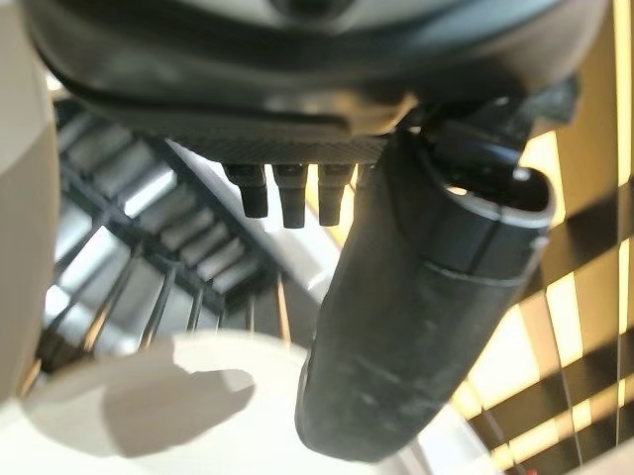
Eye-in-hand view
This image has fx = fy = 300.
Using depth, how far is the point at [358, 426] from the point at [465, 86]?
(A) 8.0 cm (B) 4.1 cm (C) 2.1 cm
A
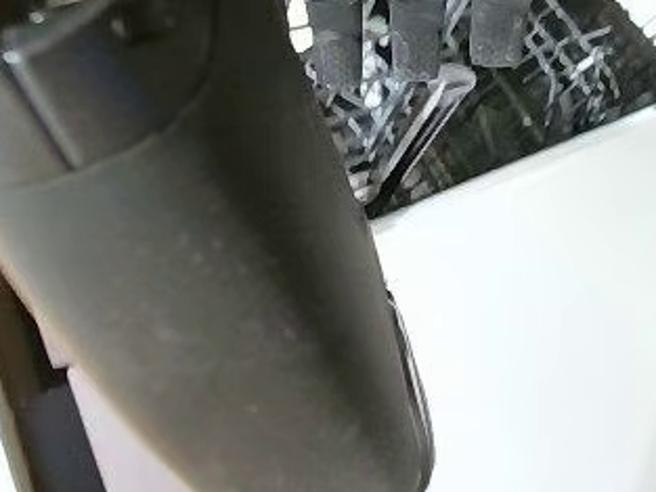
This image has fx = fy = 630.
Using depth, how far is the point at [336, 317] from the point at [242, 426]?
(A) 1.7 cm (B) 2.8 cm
A
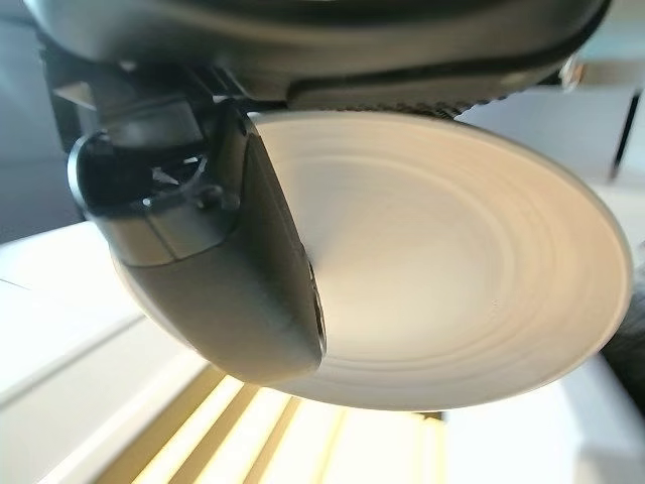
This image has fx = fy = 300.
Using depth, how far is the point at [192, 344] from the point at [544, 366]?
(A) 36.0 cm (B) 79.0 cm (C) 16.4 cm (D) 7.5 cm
C
